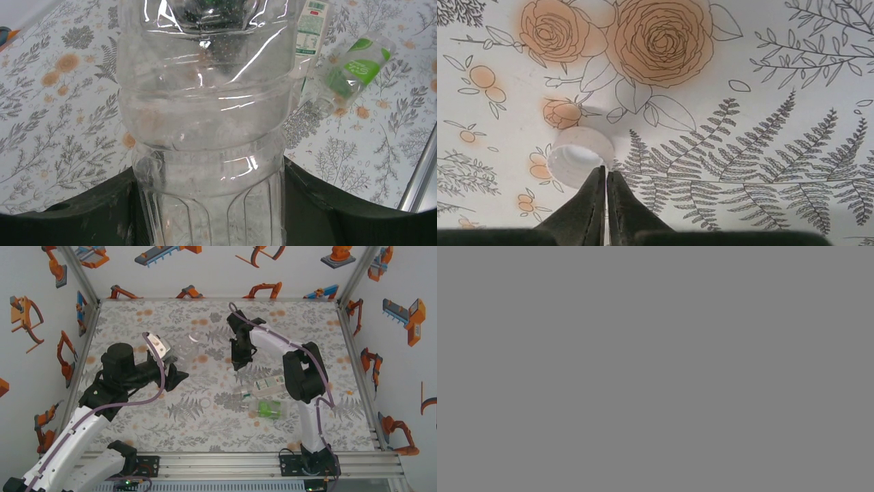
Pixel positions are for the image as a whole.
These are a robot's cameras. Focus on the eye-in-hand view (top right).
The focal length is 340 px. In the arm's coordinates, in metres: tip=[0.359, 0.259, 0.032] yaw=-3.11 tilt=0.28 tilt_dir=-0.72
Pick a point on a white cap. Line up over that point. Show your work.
White cap: pixel (576, 152)
Spot straight below the gripper: (614, 149)
Gap right in the picture ~ -0.018 m
Gap up in the picture ~ -0.004 m
Picture right, in the arm's axes = (cos(yaw), sin(yaw)) = (cos(-3.11), sin(-3.11)) = (-1.000, -0.032)
Picture up, in the arm's axes = (-sin(yaw), cos(yaw)) = (0.032, -1.000)
Move = gap right * picture right + gap up * picture up = -0.018 * (-1.000, -0.032) + (-0.004) * (0.032, -1.000) = (0.018, 0.005) m
Goal = tip + move = (0.359, 0.259) + (0.018, 0.005) = (0.377, 0.264) m
Length of the move = sqrt(0.018**2 + 0.005**2) = 0.019 m
Lined up to begin with (within 0.02 m)? 0.019 < 0.02, so yes
